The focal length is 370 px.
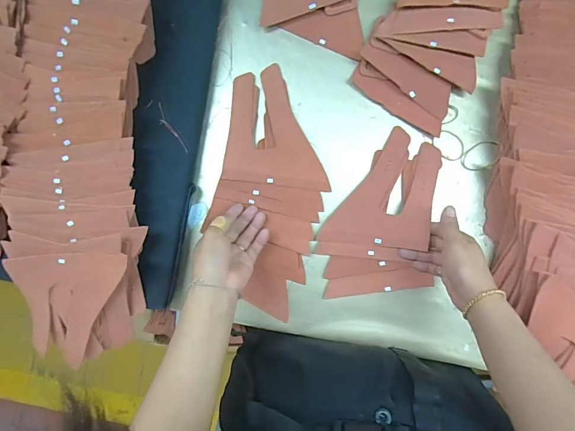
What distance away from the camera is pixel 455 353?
51.3cm

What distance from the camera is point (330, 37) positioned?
515 mm

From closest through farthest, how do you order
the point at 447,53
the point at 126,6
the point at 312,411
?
the point at 312,411 → the point at 126,6 → the point at 447,53

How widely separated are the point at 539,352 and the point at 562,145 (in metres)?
0.26

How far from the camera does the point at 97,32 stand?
1.444 ft

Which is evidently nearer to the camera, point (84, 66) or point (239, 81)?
point (84, 66)

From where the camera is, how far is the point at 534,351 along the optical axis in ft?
1.14

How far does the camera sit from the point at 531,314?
1.572 ft

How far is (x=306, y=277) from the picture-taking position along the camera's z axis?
529 millimetres

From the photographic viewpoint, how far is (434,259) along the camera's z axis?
19.64 inches

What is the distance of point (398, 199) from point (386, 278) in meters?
0.11

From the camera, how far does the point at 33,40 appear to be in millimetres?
448

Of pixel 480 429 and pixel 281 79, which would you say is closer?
pixel 480 429

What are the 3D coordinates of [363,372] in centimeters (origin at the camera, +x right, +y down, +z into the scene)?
(7.8, 16.1, 37.8)

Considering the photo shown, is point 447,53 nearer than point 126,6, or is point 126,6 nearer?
point 126,6

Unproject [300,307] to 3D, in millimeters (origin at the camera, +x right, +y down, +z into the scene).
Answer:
(18, 133, 528)

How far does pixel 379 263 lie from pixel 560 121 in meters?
0.28

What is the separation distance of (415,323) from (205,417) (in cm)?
30.8

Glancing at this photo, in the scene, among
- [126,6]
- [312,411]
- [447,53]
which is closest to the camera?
[312,411]

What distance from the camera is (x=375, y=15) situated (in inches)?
20.13

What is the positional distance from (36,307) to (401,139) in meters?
0.54

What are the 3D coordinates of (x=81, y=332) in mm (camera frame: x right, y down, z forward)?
(-276, 157, 484)

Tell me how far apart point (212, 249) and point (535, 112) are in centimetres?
42.6
